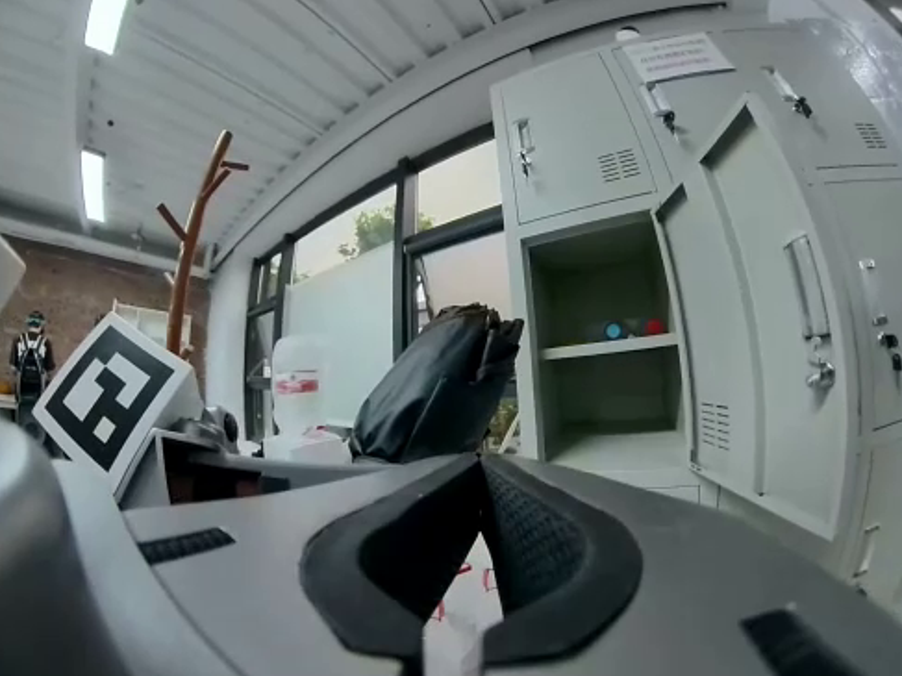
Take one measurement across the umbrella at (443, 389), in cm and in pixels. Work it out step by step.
Actual size ≈ 6.9 cm
Edges: (393, 367), (494, 413)
Size in the image = sqrt((494 - 393)^2 + (413 - 367)^2) = 111 px
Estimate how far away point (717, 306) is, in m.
0.295
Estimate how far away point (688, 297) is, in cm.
36.7
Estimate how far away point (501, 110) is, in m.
0.599
